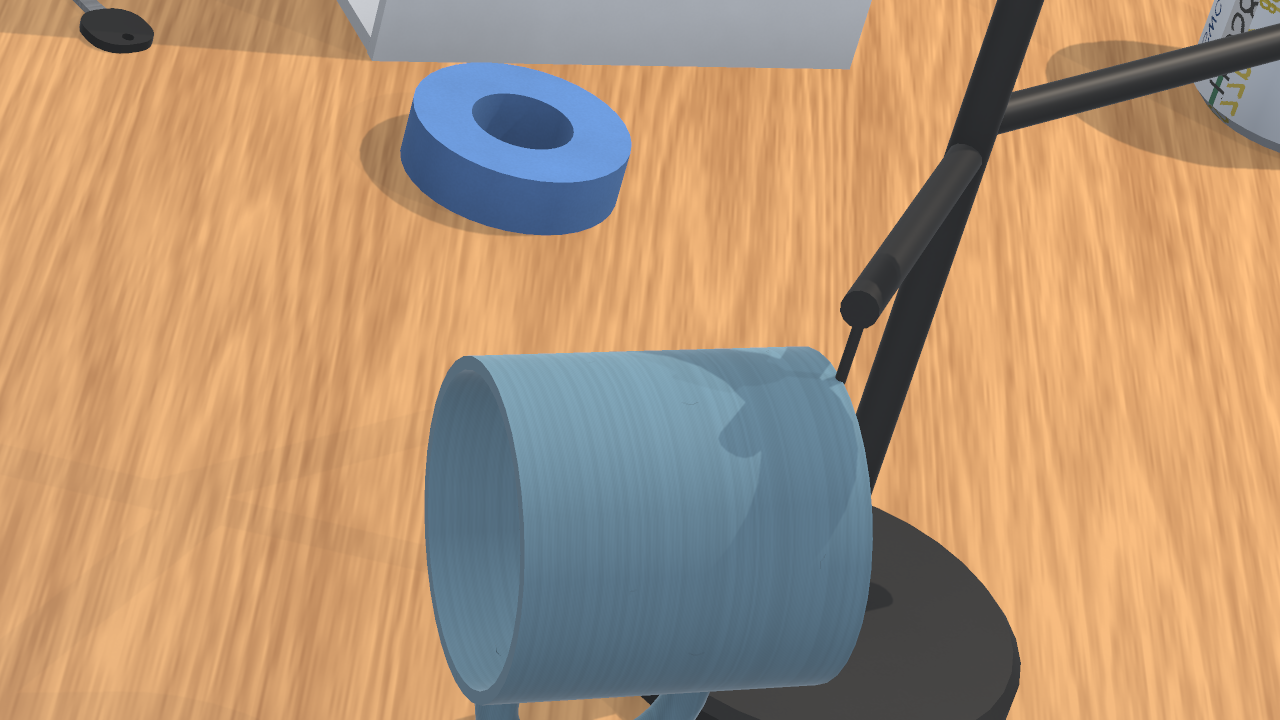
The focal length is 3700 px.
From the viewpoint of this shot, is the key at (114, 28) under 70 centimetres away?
Nope
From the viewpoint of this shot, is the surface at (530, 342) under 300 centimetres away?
Yep
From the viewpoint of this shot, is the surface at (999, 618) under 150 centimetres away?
Yep
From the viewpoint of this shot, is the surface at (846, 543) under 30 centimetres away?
Nope
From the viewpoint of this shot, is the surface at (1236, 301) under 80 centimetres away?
Nope
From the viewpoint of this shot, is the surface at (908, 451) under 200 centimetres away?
Yep
